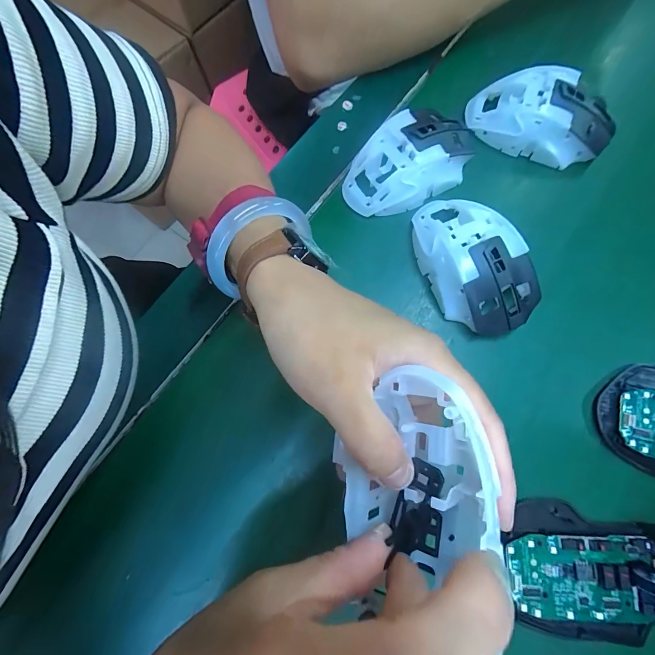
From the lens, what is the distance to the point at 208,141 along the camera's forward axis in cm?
24.9

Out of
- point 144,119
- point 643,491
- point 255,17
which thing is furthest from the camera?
point 255,17

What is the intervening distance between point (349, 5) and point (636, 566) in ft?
1.484

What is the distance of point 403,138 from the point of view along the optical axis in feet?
0.875

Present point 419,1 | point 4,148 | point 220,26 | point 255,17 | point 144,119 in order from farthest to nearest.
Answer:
point 220,26 → point 255,17 → point 419,1 → point 144,119 → point 4,148

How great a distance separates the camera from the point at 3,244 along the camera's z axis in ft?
0.461

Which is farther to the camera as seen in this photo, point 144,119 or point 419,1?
point 419,1

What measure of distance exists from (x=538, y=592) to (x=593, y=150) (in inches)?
13.12

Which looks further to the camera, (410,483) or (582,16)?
(582,16)

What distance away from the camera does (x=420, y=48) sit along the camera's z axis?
31.4cm

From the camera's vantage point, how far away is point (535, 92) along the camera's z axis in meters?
0.278

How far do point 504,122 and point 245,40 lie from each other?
0.673 metres

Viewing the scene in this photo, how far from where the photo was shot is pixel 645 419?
23.5cm

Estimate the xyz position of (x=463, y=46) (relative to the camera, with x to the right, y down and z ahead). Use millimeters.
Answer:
(132, -273, 335)

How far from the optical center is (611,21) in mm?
325

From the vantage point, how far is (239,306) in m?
0.277

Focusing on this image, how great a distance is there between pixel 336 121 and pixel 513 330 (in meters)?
0.239

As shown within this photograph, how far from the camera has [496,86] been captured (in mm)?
293

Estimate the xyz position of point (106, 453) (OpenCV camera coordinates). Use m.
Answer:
(-0.159, 0.091, 0.248)

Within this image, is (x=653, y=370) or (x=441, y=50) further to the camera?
(x=441, y=50)

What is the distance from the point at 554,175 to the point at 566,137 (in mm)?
31

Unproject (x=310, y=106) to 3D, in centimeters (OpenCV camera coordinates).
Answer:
(-2.5, -33.6, 52.3)

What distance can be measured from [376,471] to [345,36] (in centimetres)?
33.4
